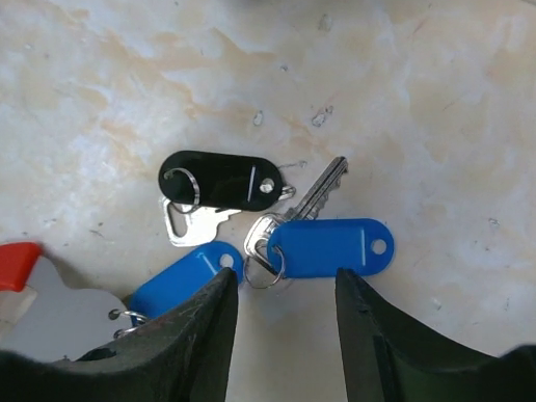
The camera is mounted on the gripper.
**Question:** How far forward along the approach axis does the blue tag at [316, 247] sit relative to the gripper's fingertips?
**Answer:** 12mm

**Question:** Figure out the distance from the fingertips to the silver key at [312, 204].
1: 14mm
2: 30mm
**Answer:** 2

**Question:** How big is the sideways gap from the hand to the blue tag at [316, 247], and which way?
**Answer:** 10mm right

